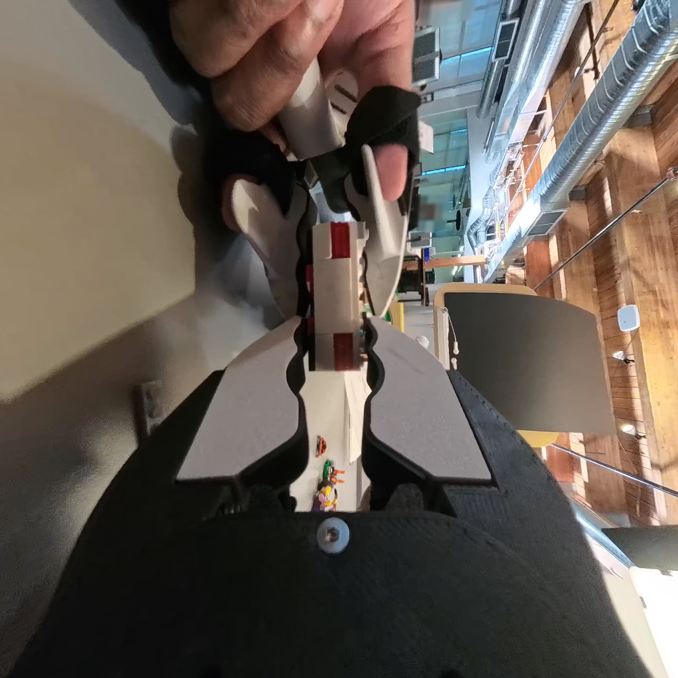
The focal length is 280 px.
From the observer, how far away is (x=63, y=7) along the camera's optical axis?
85 millimetres

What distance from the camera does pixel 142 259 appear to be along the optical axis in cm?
10.8

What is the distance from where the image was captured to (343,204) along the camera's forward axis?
247 mm

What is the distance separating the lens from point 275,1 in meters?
0.080

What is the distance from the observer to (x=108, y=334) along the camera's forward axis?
0.095 metres

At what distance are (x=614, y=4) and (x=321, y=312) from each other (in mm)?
5121

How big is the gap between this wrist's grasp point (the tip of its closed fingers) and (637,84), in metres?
3.715

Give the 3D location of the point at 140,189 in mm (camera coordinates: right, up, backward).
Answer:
(-75, 57, -107)

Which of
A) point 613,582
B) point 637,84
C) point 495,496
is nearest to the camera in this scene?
point 495,496

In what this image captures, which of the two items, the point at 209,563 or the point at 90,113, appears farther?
the point at 90,113

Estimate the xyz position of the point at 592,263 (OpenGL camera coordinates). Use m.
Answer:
(3.575, 1.069, -4.013)

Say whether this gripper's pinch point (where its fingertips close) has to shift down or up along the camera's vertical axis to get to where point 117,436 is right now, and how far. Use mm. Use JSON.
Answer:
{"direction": "down", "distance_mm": 42}

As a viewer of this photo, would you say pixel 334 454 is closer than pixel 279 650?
No

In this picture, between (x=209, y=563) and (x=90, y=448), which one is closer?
(x=209, y=563)

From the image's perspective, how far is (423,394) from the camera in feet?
0.277

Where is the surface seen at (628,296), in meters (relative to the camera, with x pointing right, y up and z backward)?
(2.975, 0.437, -2.921)

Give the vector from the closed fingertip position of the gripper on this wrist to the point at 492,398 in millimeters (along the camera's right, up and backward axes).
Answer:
(306, -127, -423)

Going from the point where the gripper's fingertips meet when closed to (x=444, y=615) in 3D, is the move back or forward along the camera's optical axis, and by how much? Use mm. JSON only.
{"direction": "back", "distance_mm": 103}

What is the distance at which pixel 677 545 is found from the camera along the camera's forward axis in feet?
1.536

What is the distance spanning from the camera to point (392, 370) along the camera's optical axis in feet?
0.309

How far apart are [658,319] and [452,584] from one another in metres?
4.102

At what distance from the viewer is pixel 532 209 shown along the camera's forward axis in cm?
396.6

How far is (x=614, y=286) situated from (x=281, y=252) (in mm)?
4998

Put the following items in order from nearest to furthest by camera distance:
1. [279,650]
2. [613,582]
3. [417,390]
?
[279,650], [417,390], [613,582]

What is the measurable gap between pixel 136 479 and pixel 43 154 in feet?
0.302

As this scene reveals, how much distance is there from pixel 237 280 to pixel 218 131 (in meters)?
0.078

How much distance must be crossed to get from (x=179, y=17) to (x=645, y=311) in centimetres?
407.6
